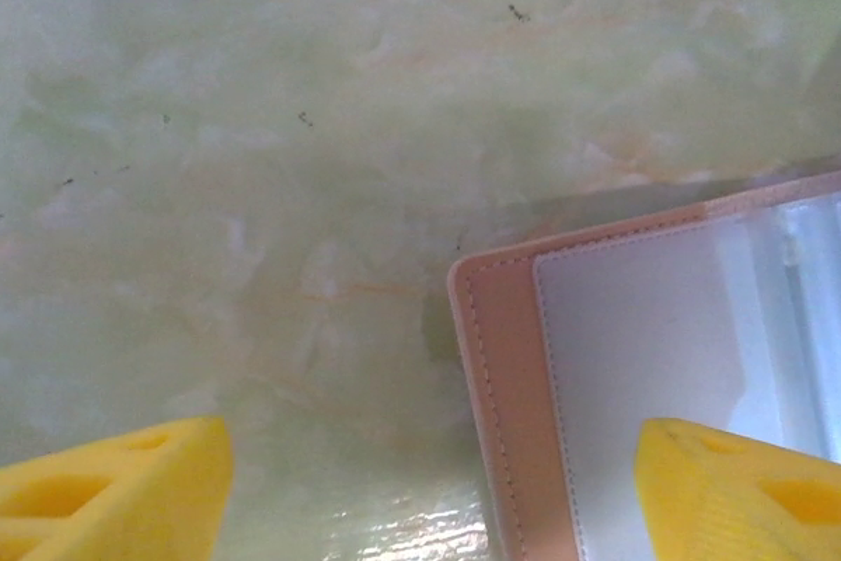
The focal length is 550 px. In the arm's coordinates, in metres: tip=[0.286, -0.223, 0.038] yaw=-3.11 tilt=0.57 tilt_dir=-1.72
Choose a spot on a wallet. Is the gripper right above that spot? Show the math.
Wallet: at (721, 314)
Going straight down, the gripper lands at: (419, 379)
Offset right in the picture ≈ 0.069 m
Offset up in the picture ≈ 0.015 m
Picture right, in the arm's axes = (cos(yaw), sin(yaw)) = (cos(-3.11), sin(-3.11)) = (-1.000, -0.032)
Picture up, in the arm's axes = (-sin(yaw), cos(yaw)) = (0.032, -1.000)
Move = offset right × picture right + offset up × picture up = 0.069 × (-1.000, -0.032) + 0.015 × (0.032, -1.000) = (-0.069, -0.017) m
New position = tip + move = (0.286, -0.223) + (-0.069, -0.017) = (0.217, -0.240) m
Length of the move = √((-0.069)² + (-0.017)²) = 0.071 m
Lined up (within 0.02 m)? 0.071 ≥ 0.02, so no
